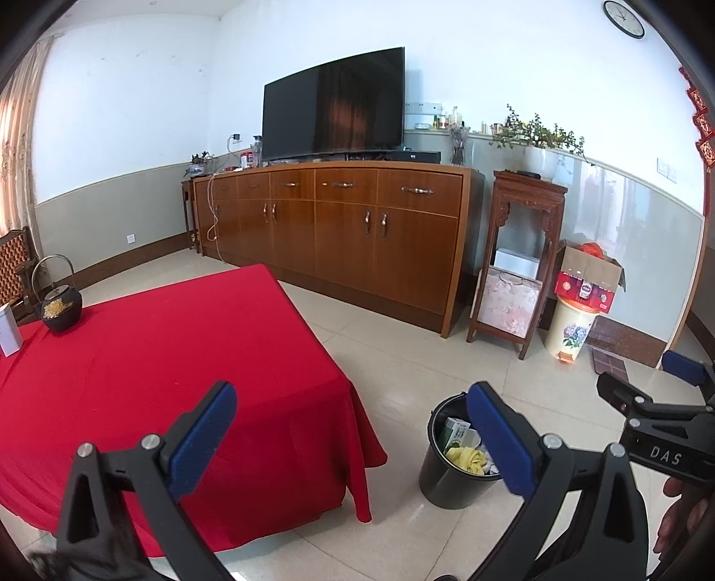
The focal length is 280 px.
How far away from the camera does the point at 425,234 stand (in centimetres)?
111.2

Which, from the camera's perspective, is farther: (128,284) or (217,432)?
(128,284)

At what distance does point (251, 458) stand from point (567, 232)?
5.131ft

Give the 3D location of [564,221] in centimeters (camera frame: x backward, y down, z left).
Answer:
(-103.0, -42.8, -109.6)

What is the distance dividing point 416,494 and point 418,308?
0.866 meters

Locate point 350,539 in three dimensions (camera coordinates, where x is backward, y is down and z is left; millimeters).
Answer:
(-465, 551, -1)

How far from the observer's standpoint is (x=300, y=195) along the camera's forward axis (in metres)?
1.417

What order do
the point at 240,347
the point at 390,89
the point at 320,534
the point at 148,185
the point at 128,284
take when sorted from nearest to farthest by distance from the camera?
1. the point at 240,347
2. the point at 320,534
3. the point at 390,89
4. the point at 128,284
5. the point at 148,185

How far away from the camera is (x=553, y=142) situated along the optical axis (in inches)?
29.26

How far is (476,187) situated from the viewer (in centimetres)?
103.2

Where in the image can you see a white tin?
(9, 329)

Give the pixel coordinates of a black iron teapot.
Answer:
(60, 309)

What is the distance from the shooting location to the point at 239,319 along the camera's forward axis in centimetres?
48.0

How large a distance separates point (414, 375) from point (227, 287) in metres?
0.742

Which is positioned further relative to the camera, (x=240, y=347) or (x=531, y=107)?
(x=531, y=107)

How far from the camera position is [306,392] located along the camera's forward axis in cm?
32.9

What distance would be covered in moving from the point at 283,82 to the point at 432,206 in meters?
1.545

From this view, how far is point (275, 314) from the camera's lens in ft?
1.636

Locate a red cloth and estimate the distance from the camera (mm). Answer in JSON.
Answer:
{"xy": [170, 358], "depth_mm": 368}

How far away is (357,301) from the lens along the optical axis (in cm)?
147.7
